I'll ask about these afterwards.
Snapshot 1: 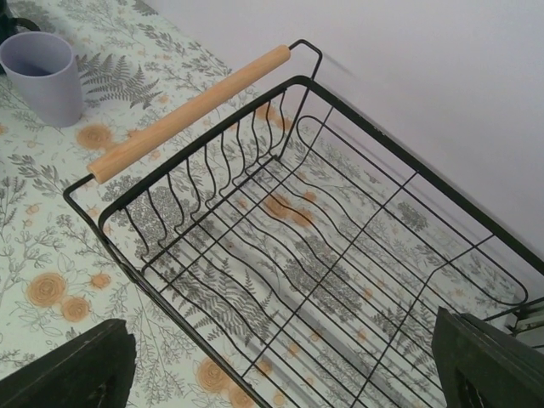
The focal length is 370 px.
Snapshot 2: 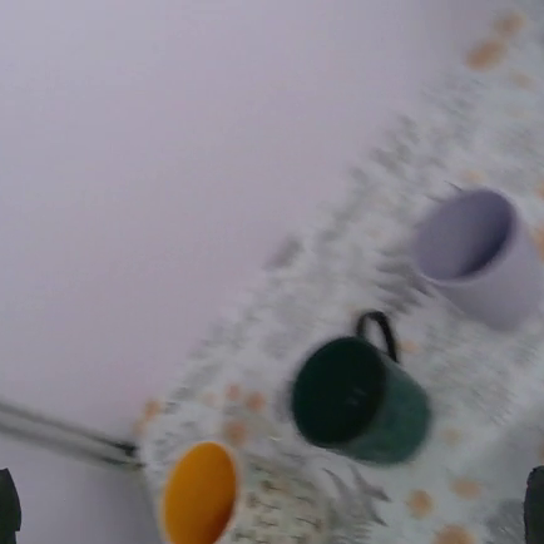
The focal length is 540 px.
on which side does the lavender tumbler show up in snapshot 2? right
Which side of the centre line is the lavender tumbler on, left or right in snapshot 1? left
